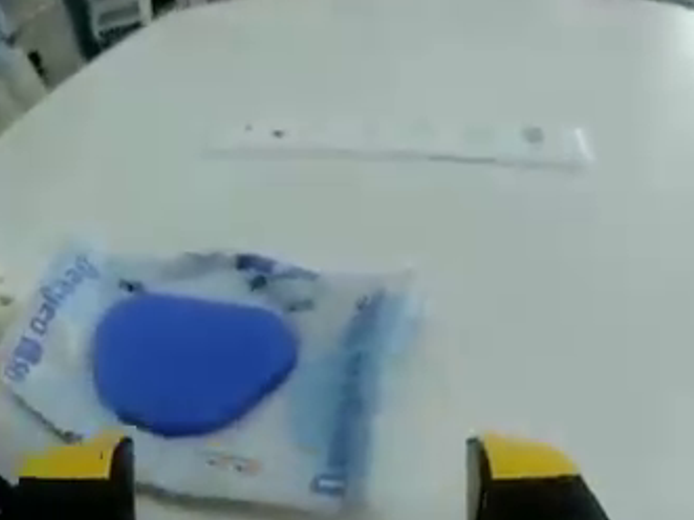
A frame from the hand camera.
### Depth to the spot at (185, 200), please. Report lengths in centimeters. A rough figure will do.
Estimated at 30cm.

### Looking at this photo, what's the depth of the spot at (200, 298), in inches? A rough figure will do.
The depth is 9in.

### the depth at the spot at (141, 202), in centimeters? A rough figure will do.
Maybe 30cm.

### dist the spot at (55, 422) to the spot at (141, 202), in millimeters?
Straight line: 184mm.

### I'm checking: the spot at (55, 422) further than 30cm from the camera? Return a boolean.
false

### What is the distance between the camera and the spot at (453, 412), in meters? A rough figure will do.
About 0.17m.

